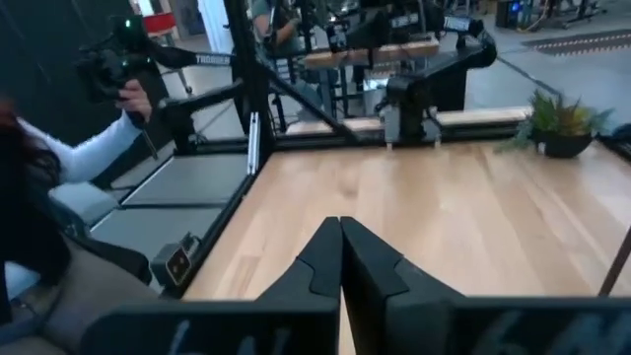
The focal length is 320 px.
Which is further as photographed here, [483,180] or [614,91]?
[614,91]

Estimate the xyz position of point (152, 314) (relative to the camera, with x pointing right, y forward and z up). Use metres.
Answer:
(-0.017, 0.034, -0.015)

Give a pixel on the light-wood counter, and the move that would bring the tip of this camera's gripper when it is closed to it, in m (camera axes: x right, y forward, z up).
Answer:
[445,213], offset (0.203, 0.419, -0.042)

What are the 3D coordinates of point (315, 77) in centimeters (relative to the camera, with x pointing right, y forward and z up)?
(-0.6, 208.7, 64.9)

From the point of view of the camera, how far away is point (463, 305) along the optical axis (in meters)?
0.040

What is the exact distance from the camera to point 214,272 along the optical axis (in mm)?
490

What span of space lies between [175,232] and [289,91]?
1.474m

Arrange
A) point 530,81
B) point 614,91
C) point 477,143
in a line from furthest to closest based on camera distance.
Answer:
1. point 530,81
2. point 614,91
3. point 477,143

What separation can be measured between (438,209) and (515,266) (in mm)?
149

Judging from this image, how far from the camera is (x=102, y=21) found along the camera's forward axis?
7.615 feet

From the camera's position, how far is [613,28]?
405.1 centimetres

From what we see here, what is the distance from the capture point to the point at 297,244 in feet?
1.694

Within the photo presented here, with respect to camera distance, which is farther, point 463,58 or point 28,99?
point 28,99

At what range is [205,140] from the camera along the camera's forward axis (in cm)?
92.0

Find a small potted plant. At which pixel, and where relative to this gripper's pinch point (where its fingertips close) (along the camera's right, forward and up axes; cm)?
(555, 122), offset (43.1, 47.3, 11.8)

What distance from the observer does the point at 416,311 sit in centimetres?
5.3

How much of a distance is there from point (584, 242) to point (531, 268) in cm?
9.6

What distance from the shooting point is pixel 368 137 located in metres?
0.775

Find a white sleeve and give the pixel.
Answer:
[83,163]

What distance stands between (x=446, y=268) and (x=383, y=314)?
1.340ft

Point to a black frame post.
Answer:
(240, 73)
